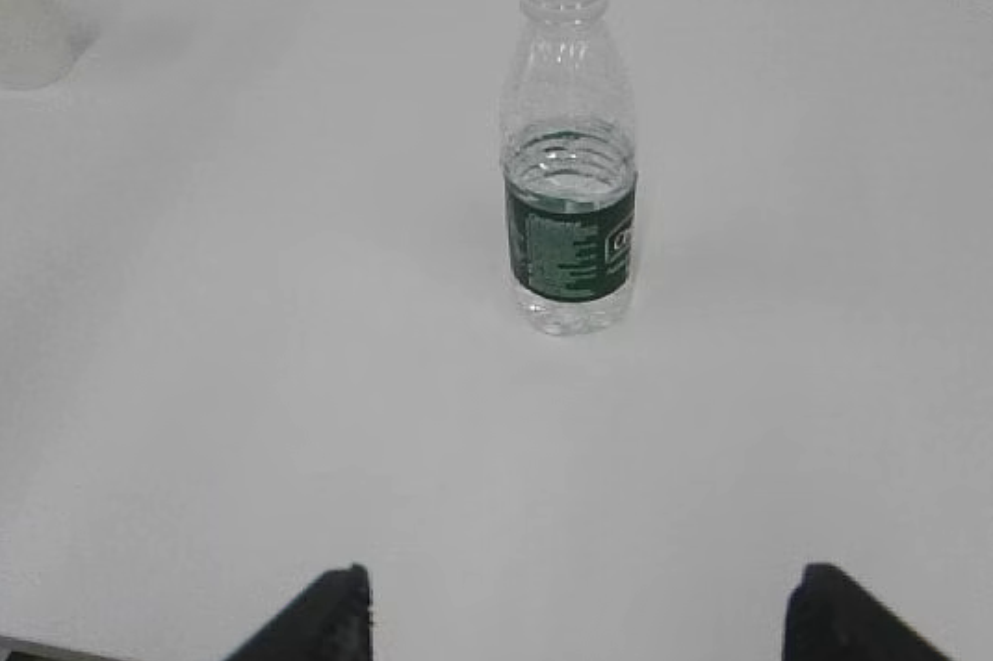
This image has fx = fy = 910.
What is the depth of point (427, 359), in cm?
44.5
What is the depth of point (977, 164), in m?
0.531
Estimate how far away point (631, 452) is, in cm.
41.2
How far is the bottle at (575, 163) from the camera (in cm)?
39.1
